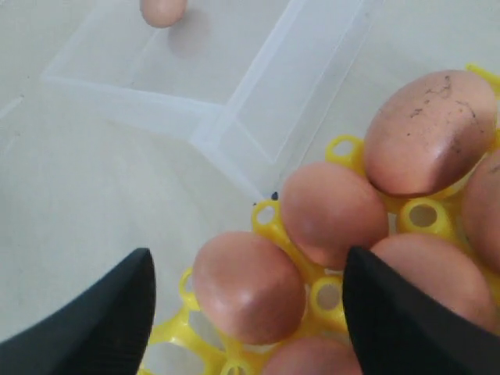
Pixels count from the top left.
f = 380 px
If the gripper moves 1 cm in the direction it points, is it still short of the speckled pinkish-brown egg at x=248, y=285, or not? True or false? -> True.
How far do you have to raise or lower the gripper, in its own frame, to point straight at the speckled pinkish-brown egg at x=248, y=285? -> Down 2.2 cm.
